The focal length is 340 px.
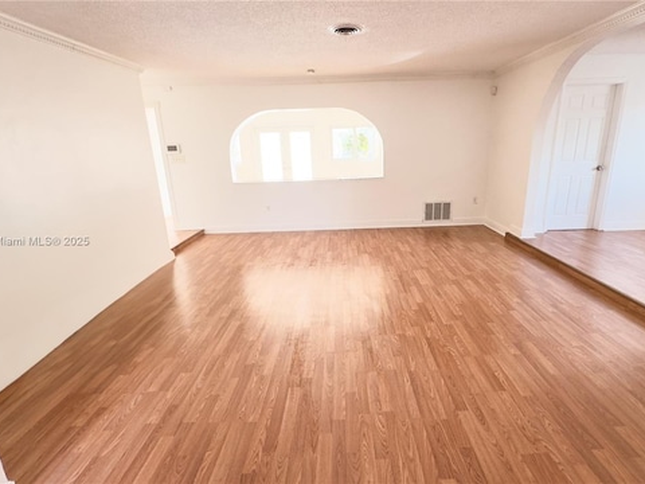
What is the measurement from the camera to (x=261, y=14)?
8.74 ft

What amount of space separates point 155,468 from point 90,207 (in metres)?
2.55

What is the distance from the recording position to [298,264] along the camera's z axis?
4495 millimetres

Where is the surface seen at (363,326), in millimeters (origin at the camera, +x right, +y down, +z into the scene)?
(351, 697, 2823)

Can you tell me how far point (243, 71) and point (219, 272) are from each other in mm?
2800

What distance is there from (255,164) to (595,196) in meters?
8.27

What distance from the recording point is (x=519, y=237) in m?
4.74

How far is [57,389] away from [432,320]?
268 centimetres

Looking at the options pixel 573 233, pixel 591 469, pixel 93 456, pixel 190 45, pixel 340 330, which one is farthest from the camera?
pixel 573 233

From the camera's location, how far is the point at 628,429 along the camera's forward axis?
1.63 meters

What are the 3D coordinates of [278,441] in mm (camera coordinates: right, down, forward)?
(-214, 1014, 1761)

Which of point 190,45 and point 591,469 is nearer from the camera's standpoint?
point 591,469

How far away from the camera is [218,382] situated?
226 centimetres

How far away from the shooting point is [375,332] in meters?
2.71

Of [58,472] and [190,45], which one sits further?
[190,45]

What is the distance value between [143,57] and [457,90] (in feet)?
14.8

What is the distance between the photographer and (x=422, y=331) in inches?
105

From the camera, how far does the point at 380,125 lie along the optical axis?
18.7 feet

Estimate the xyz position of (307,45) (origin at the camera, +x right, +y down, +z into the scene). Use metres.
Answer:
(-0.14, -2.02, 3.53)

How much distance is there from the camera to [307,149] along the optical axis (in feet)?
33.5

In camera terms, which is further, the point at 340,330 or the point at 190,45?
the point at 190,45

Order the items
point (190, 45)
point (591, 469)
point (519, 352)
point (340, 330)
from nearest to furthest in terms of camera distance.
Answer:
1. point (591, 469)
2. point (519, 352)
3. point (340, 330)
4. point (190, 45)

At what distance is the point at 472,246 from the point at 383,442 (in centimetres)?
374
